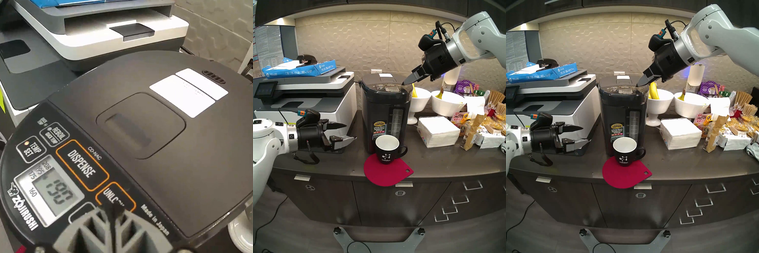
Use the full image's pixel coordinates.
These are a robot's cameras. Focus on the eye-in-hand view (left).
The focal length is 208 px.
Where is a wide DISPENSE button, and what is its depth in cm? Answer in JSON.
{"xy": [82, 165], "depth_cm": 14.6}
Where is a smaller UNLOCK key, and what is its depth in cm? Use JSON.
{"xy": [114, 197], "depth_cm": 13.4}
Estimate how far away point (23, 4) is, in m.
0.389
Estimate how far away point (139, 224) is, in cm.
9.0
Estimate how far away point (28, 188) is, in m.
0.139
